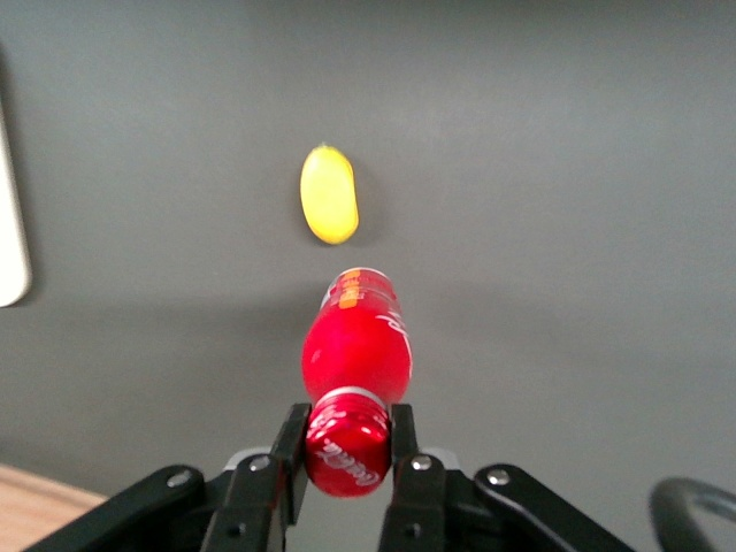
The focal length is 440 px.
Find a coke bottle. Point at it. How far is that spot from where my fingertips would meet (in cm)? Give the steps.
Where the fingertips would meet: at (345, 429), depth: about 15.5 cm
Coke bottle: at (357, 353), depth: about 16.8 cm
Forward = object depth - fingertip depth = 16.8 - 15.5 = 1.3 cm
Right of the fingertips: about 0.4 cm
Down from the fingertips: about -2.4 cm
Distance = sqrt(forward^2 + right^2 + down^2) = sqrt(1.3^2 + 0.4^2 + (-2.4)^2) = 2.8 cm
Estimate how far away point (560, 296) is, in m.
0.444
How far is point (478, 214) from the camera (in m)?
0.429
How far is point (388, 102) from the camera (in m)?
0.410
